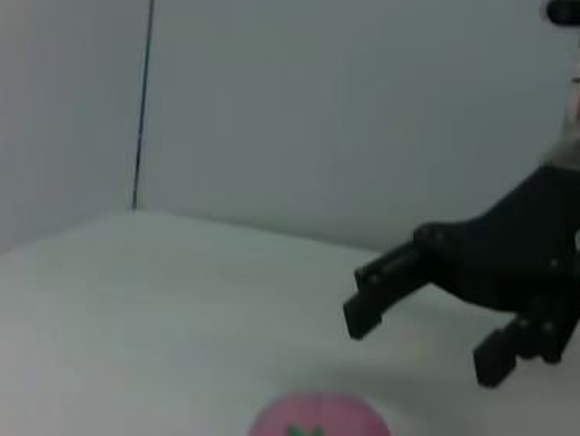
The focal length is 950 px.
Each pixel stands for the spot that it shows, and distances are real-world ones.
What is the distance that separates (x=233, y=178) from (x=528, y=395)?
1.221 ft

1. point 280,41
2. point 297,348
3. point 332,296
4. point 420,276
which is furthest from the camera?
point 280,41

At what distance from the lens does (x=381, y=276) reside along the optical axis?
446 millimetres

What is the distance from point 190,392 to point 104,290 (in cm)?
17.0

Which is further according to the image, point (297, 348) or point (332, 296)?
point (332, 296)

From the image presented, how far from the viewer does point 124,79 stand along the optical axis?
81.7 centimetres

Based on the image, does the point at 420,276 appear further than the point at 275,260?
No

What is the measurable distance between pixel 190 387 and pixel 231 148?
1.210 feet

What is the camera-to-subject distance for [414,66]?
31.20 inches

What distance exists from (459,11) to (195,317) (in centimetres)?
33.6

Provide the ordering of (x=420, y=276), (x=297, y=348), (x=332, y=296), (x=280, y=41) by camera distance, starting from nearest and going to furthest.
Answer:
(x=420, y=276) < (x=297, y=348) < (x=332, y=296) < (x=280, y=41)

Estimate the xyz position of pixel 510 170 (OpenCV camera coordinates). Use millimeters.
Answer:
(175, -38, 791)

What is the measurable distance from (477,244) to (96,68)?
0.44 m

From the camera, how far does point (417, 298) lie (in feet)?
2.36

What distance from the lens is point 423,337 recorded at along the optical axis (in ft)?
2.09

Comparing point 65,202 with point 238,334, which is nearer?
point 238,334

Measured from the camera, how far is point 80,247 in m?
0.74

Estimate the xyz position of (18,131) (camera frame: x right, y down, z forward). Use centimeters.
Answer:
(-20.0, -6.4, 69.2)

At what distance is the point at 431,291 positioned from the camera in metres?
0.74

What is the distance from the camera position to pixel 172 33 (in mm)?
841

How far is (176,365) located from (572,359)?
257mm

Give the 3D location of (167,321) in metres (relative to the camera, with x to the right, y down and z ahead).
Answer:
(-0.078, 0.066, 0.606)

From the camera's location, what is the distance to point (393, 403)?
526mm
